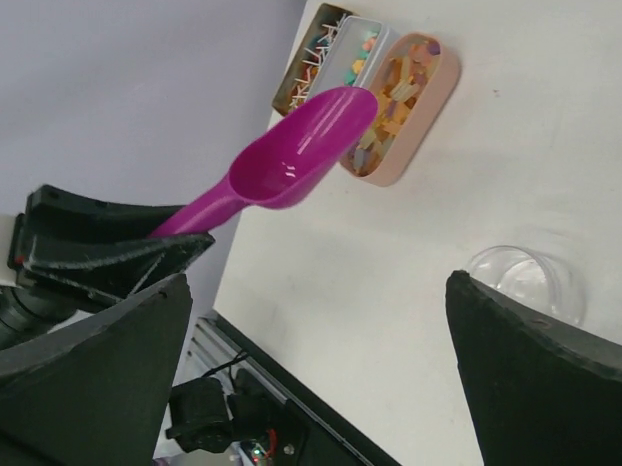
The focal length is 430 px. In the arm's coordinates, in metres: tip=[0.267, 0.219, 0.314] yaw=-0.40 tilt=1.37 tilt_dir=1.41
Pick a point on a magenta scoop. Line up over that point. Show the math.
Magenta scoop: pixel (277, 170)
Spot straight below the gripper: (601, 341)
Error right in the picture ≈ -0.121 m
Error up in the picture ≈ 0.118 m
Picture right, in the arm's axes = (cos(yaw), sin(yaw)) = (cos(-0.40), sin(-0.40)) = (0.921, -0.389)
Picture up, in the arm's axes = (-sin(yaw), cos(yaw)) = (0.389, 0.921)
Move = error right × picture right + error up × picture up = -0.121 × (0.921, -0.389) + 0.118 × (0.389, 0.921) = (-0.066, 0.156) m
Goal = tip + move = (0.267, 0.219) + (-0.066, 0.156) = (0.201, 0.375) m
Length of the move = √((-0.066)² + 0.156²) = 0.169 m
Lined up to begin with (within 0.02 m)? 0.169 ≥ 0.02, so no
